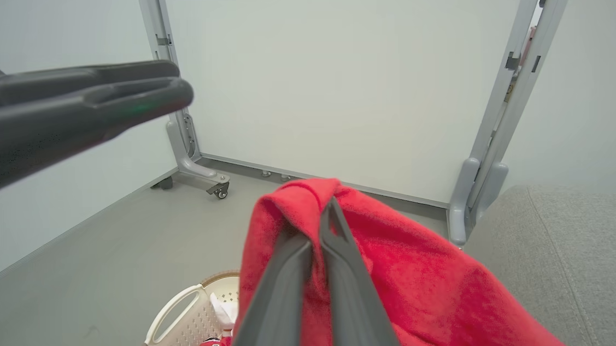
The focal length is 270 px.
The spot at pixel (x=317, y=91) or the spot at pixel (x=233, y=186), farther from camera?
The spot at pixel (x=233, y=186)

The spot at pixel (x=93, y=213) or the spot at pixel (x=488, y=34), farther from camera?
The spot at pixel (x=93, y=213)

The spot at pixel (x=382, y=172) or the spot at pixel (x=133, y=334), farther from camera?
The spot at pixel (x=382, y=172)

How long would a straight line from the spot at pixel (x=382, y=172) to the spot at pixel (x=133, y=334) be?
746 mm

